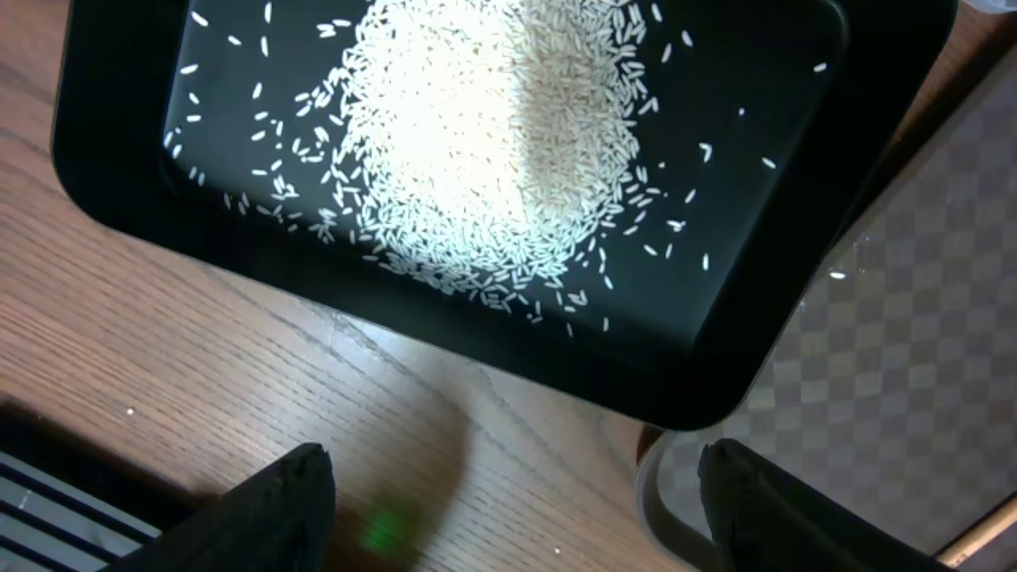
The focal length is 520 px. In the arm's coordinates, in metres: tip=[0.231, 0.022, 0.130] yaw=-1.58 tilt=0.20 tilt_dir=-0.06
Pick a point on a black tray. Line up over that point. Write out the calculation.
Black tray: at (665, 371)
Going straight down, the gripper lands at: (507, 284)
Offset right in the image ≈ 0.073 m
Offset up in the image ≈ -0.039 m
Image right, in the arm's axes = (cos(yaw), sin(yaw)) = (cos(-1.58), sin(-1.58)) = (-0.009, -1.000)
Image up, in the arm's axes = (-sin(yaw), cos(yaw)) = (1.000, -0.009)
Move = offset right × image right + offset up × image up = 0.073 × (-0.009, -1.000) + (-0.039) × (1.000, -0.009) = (-0.040, -0.073) m
Target = tip + move = (0.231, 0.022) + (-0.040, -0.073) = (0.191, -0.051) m
Distance to move = √((-0.040)² + (-0.073)²) = 0.083 m
Already lined up (within 0.02 m)? 0.083 ≥ 0.02, so no
